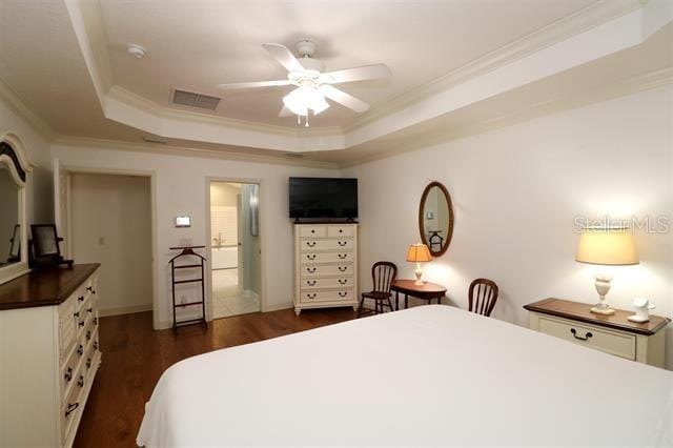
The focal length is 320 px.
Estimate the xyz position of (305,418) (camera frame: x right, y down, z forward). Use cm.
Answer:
(-11, 67, 110)

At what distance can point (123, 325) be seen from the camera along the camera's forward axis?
4.25m

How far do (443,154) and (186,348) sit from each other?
3594mm

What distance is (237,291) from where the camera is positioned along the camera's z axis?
6.17 meters

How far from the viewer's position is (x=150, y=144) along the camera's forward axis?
3.88 m

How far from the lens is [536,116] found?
2779 millimetres

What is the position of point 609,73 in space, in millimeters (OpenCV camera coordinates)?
(1822, -1008, 2135)

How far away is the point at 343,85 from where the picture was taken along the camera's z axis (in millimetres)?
2896

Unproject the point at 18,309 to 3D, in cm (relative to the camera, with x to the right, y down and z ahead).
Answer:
(-165, 44, 166)

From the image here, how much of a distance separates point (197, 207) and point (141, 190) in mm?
1242

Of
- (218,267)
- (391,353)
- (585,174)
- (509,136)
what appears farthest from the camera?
(218,267)

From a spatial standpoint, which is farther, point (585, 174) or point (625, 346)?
point (585, 174)

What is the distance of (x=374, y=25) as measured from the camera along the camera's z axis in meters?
2.04

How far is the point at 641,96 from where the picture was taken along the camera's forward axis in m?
2.22

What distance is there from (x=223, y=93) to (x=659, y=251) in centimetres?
368

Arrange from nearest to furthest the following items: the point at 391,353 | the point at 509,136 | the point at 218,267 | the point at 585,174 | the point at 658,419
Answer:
the point at 658,419 → the point at 391,353 → the point at 585,174 → the point at 509,136 → the point at 218,267

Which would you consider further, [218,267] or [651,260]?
[218,267]

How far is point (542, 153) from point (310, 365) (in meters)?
2.62

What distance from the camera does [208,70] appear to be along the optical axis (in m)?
2.61

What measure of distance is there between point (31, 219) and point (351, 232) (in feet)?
11.4

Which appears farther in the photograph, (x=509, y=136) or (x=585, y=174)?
(x=509, y=136)

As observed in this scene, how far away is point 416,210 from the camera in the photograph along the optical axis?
13.2 ft

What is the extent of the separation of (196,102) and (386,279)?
127 inches
